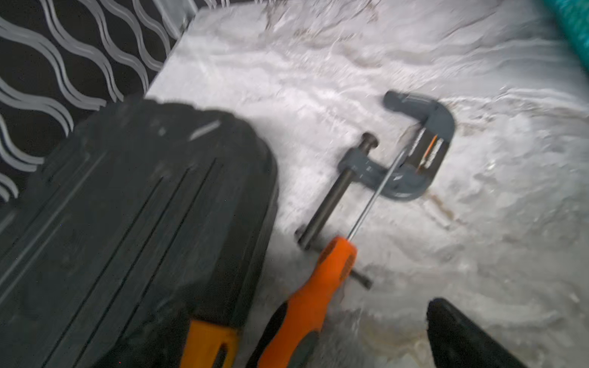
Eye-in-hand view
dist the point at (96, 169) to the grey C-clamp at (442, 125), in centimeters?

23.6 cm.

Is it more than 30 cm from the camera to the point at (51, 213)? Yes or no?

No.

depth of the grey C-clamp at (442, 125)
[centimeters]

18.9 cm.

